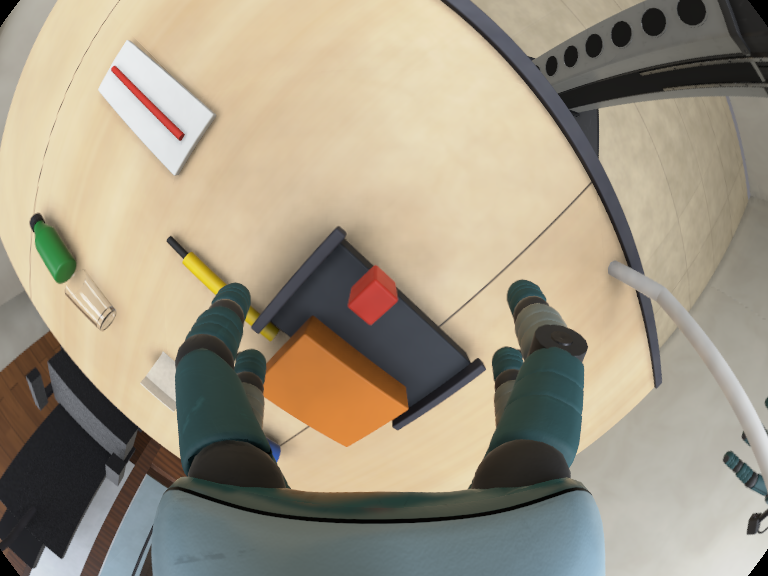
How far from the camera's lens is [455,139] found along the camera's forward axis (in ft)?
0.670

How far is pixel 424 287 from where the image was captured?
10.02 inches

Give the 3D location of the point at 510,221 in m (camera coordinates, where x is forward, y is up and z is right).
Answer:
(0.232, 0.060, 0.115)

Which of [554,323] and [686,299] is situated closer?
[554,323]

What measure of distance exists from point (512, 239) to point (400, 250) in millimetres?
105

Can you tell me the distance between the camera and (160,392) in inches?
10.18

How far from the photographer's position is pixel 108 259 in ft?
0.755

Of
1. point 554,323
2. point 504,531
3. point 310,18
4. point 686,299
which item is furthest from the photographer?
point 686,299

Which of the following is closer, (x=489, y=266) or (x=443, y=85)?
(x=443, y=85)

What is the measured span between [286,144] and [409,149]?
102 mm

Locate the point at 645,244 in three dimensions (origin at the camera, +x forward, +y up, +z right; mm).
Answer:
(1041, 237, 1427)

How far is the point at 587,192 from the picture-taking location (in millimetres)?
219

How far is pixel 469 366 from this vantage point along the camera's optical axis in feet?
0.852

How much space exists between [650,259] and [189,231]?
75.25 inches

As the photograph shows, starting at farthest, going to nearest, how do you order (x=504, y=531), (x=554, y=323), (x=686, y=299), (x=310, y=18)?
(x=686, y=299) → (x=310, y=18) → (x=554, y=323) → (x=504, y=531)

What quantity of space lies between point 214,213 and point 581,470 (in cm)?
229.8

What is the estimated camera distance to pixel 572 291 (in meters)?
0.261

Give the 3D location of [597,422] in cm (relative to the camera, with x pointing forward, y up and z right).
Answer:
(36.6, -24.7, 39.2)

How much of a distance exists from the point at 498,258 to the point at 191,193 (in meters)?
0.298

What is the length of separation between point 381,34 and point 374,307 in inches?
8.78

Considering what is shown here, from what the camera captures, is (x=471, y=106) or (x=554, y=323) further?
(x=471, y=106)

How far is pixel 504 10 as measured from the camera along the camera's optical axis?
25.60 inches

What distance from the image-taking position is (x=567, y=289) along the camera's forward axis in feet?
0.851
